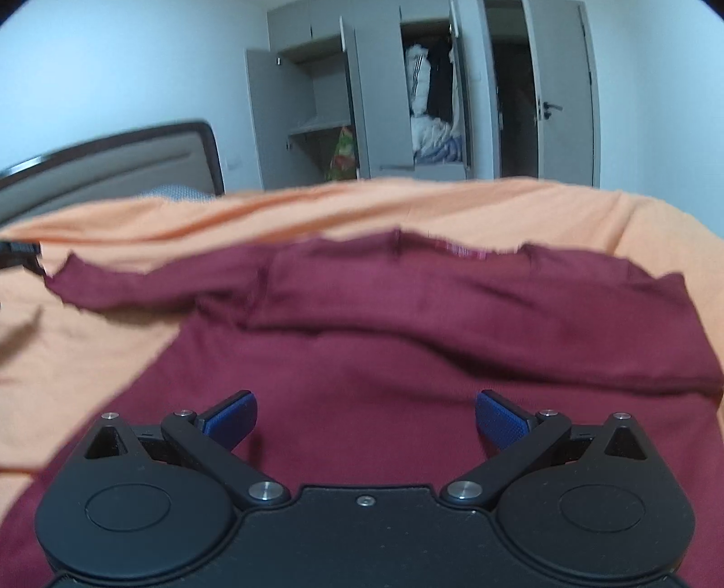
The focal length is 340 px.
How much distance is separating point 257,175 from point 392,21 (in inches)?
70.47

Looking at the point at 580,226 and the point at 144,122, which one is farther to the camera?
the point at 144,122

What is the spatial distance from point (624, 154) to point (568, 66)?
82.2cm

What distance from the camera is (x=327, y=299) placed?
0.242m

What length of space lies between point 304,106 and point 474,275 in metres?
3.435

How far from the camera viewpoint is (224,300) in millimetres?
256

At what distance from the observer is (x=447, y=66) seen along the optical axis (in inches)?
84.97

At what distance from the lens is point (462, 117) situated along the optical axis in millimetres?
2269

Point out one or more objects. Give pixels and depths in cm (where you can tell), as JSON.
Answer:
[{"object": "dark red long-sleeved garment", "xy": [407, 326], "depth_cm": 20.5}, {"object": "sleeve", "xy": [136, 285]}, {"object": "door", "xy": [566, 100], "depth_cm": 160.4}, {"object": "orange bedcover", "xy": [317, 208]}]

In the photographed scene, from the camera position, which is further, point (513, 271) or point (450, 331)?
point (513, 271)

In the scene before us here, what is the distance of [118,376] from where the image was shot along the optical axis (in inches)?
8.43

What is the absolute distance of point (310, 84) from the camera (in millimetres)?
2922

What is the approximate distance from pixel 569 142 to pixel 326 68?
2.473m

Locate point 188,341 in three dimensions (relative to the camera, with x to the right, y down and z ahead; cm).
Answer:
(-13.6, 2.5, 23.2)

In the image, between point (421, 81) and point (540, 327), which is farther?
point (421, 81)

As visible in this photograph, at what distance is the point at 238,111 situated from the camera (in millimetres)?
2265

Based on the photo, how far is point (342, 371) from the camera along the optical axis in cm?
17.9

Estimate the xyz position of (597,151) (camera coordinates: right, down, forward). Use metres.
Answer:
(1.786, -1.212, 1.910)
